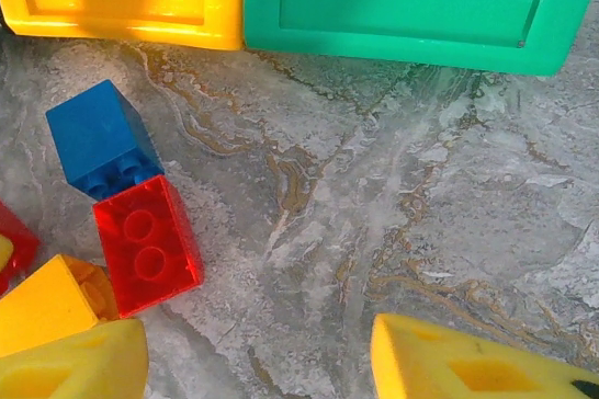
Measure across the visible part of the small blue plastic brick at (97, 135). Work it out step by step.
Physical size ~ 4.6 cm
Edges: (79, 94), (122, 190)
Size in the image = sqrt((122 - 79)**2 + (190 - 94)**2) = 105 px
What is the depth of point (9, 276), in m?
0.185
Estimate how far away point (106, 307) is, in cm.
16.7
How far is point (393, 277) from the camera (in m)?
0.165
